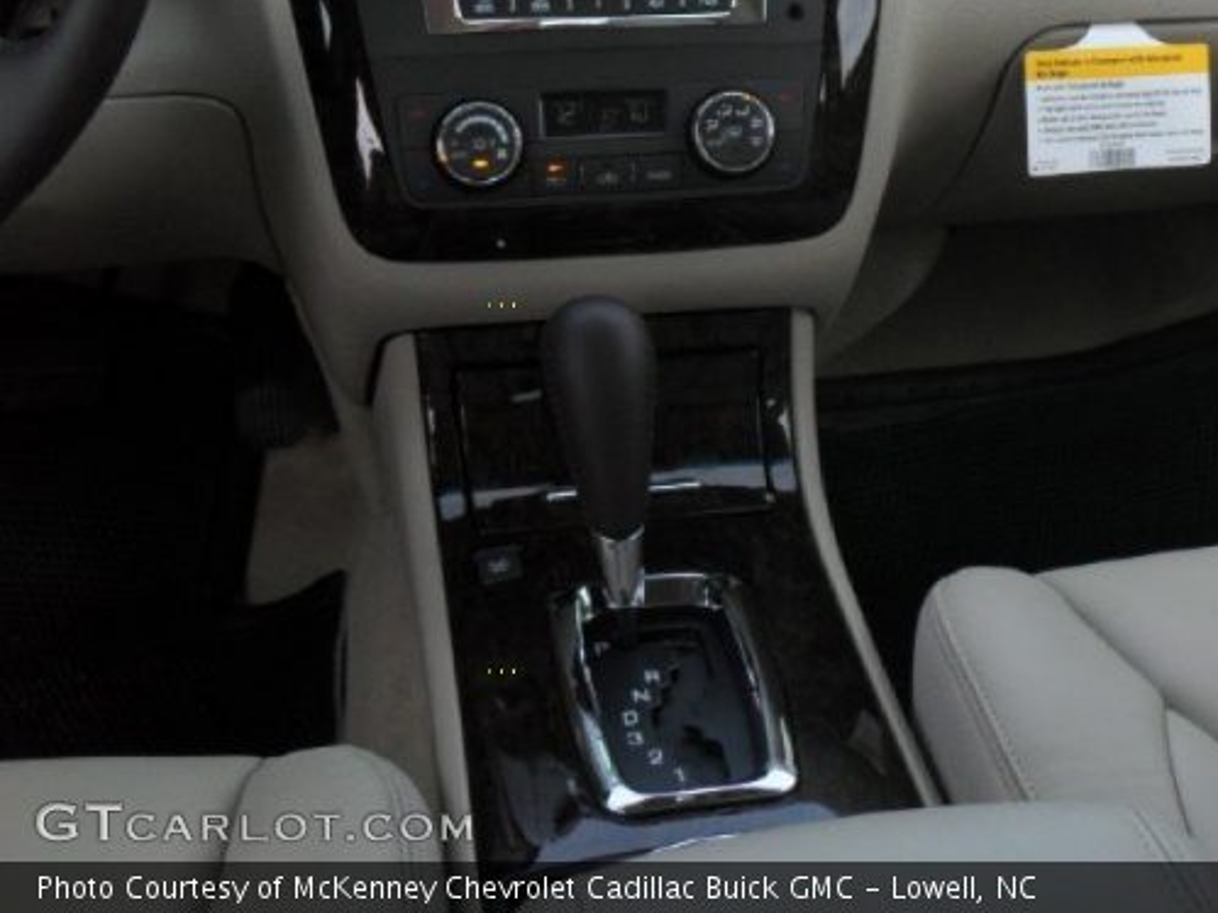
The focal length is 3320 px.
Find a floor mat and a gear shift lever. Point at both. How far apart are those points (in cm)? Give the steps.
Floor mat: pixel (1099, 457), depth: about 266.4 cm
Gear shift lever: pixel (606, 428), depth: about 199.1 cm
Difference in the image plane: about 32.9 cm
Depth difference = 266.4 - 199.1 = 67.3 cm
Distance = sqrt(difference in the image plane^2 + depth difference^2) = sqrt(32.9^2 + 67.3^2) = 74.9 cm
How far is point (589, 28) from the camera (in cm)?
205.5
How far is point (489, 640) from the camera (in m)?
2.04
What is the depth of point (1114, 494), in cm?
264.4
